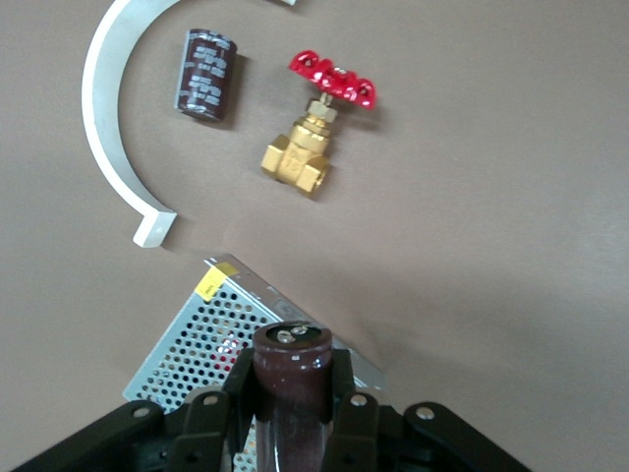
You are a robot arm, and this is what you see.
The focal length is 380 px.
1. So how long's the dark brown cylindrical capacitor near (208, 59)? Tell me briefly.
0.049 metres.
2. Depth of the red-handled brass valve near (296, 161) from the viewer? Tell me briefly.
Roughly 0.219 metres from the viewpoint.
3. Quick check: width of the dark brown cylindrical capacitor near (208, 59)? Tell me briefly.
Roughly 0.028 metres.
4. how far away is the dark brown cylindrical capacitor near (208, 59) from the perforated metal box near (232, 302)
Answer in a sentence.
That's roughly 0.139 metres.
